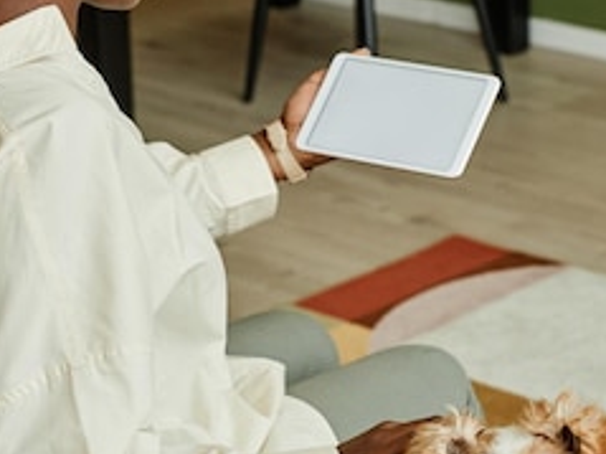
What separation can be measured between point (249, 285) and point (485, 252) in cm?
44

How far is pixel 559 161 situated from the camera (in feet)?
14.3

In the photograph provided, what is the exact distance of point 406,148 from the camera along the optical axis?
1618mm

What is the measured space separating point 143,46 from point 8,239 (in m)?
3.92

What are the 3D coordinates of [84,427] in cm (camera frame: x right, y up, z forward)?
(-14, -13, 141)

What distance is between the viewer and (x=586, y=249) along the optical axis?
3865mm

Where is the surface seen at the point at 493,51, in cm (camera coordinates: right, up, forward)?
(42, 39, 476)

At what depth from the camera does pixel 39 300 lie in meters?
1.42

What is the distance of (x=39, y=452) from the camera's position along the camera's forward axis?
4.66 ft

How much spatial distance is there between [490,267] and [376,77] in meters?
2.11

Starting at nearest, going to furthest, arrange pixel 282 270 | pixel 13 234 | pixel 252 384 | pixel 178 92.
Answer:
pixel 13 234 → pixel 252 384 → pixel 282 270 → pixel 178 92

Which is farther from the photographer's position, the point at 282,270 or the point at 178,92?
the point at 178,92

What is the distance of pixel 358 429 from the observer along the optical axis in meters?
1.94

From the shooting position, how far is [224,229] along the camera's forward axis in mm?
1841

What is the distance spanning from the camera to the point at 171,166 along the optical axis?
72.0 inches

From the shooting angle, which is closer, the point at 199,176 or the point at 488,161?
the point at 199,176

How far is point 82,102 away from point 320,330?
76 centimetres

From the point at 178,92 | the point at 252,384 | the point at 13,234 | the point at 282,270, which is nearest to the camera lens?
the point at 13,234

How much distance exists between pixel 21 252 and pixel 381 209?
2.71 metres

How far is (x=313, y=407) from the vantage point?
6.26 ft

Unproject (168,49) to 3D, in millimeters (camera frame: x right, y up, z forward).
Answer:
(-331, 438, 5297)

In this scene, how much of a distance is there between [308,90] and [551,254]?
6.94ft
